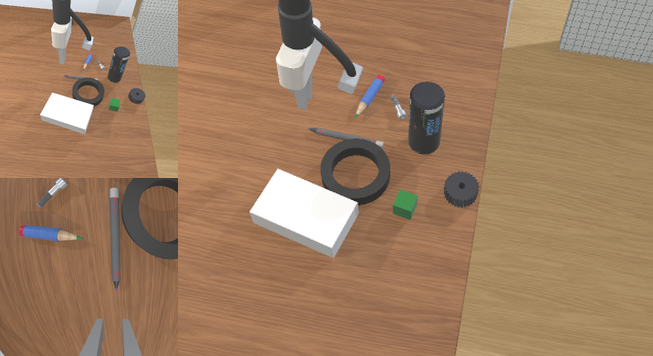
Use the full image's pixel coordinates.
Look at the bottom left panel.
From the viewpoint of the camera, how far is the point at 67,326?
20.9 centimetres

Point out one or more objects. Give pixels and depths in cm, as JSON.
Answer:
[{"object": "bolt", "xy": [53, 191], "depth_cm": 13.7}, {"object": "marker", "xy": [46, 233], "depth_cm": 14.9}, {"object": "pen", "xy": [115, 235], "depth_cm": 13.9}]

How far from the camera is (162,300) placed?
0.527 feet

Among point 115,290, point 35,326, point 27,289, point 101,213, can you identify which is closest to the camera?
point 101,213

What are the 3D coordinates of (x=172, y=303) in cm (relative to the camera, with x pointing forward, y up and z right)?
(15.9, -5.8, 12.7)

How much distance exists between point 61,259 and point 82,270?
3.4cm

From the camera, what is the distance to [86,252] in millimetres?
163

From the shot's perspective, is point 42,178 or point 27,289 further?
point 27,289

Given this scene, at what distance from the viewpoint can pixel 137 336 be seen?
0.621 ft

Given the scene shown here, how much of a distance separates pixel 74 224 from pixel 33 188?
0.092 m

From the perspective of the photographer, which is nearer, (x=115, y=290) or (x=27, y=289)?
(x=115, y=290)

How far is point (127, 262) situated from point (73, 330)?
154mm

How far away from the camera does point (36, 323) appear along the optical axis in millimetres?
226

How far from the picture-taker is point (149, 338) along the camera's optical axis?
7.35 inches

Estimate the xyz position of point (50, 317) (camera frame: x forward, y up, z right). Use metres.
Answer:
(0.211, -0.089, -0.073)

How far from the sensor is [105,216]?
0.476 feet

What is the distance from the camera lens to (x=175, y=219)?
12.5 centimetres

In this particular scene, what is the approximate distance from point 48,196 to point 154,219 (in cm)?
13.8
